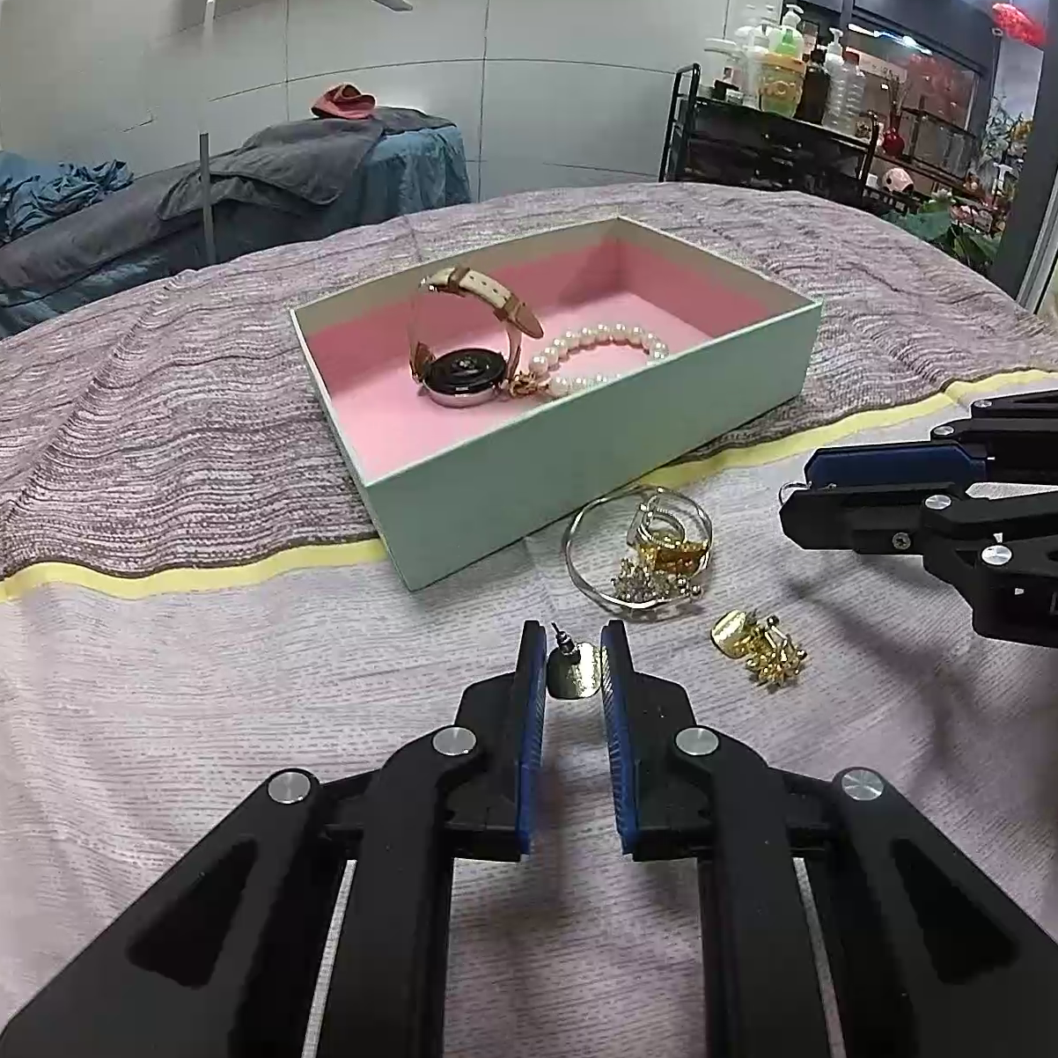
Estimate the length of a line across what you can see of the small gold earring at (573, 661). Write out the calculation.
True size ≈ 1.4 cm
Edge pixels: (573, 639), (573, 700)
Size in pixels = 700 - 639 = 61 px
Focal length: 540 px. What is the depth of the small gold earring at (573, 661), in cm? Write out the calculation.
Depth = focal length · true size / size in pixels = 540 · 1.4 / 61 = 12.4 cm
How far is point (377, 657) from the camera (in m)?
0.148
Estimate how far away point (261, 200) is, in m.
0.662
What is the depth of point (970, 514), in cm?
9.9
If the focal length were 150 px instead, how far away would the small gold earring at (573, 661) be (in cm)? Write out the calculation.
Depth = focal length · true size / size in pixels = 150 · 1.4 / 61 = 3.4 cm
